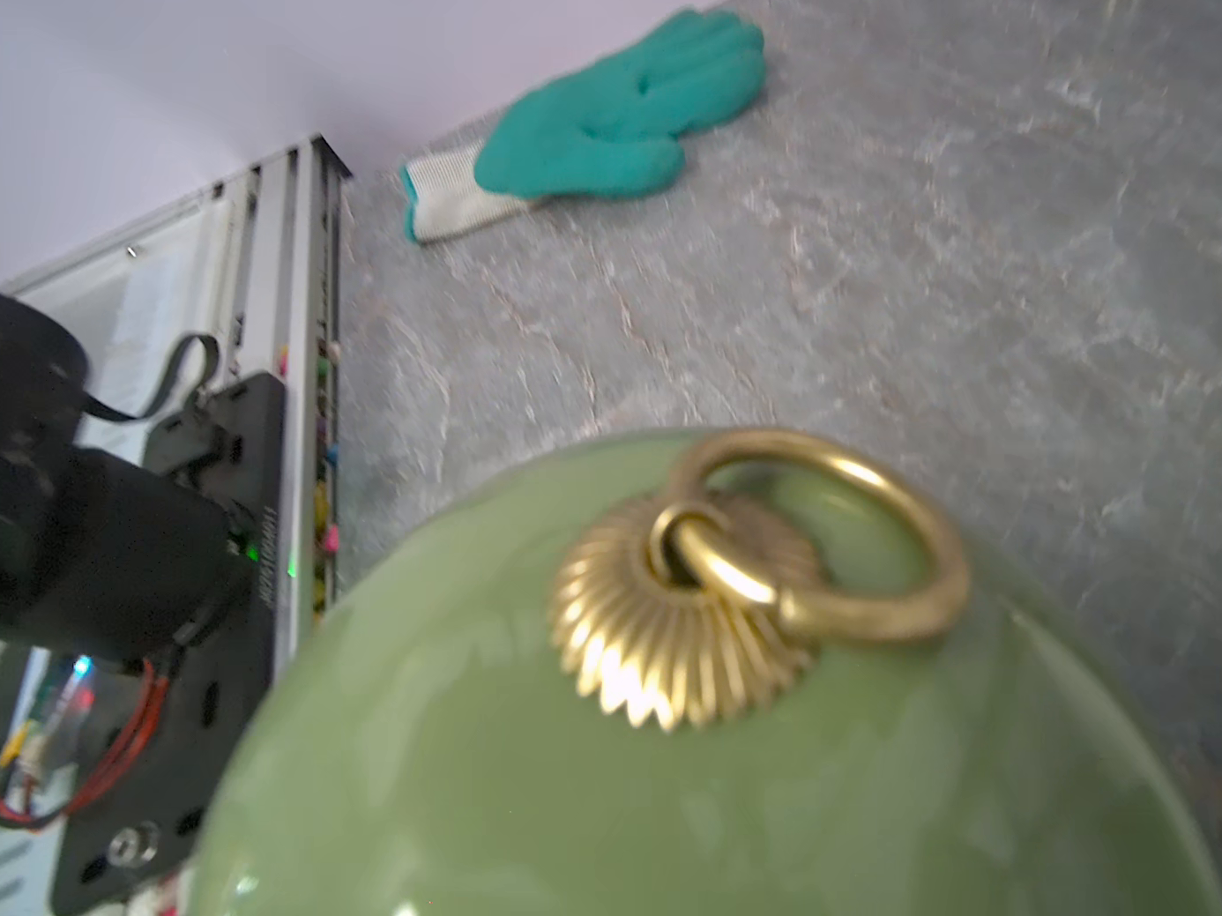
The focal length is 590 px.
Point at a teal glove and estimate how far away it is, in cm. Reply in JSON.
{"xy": [583, 137], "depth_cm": 32.0}
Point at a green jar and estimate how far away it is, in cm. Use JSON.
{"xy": [912, 810], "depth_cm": 6.3}
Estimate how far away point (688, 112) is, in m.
0.326
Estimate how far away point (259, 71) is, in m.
0.396
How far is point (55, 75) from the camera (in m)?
0.361
